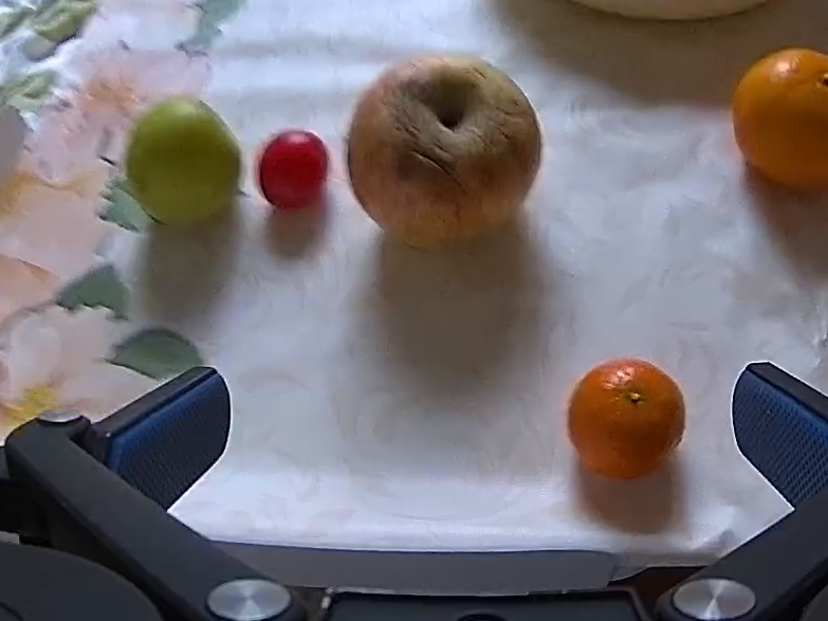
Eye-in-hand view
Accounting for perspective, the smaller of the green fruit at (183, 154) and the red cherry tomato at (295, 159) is the red cherry tomato.
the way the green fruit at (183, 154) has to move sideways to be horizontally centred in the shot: right.
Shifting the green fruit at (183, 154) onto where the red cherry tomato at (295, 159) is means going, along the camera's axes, 41 mm to the right, 1 mm down and 17 mm forward.
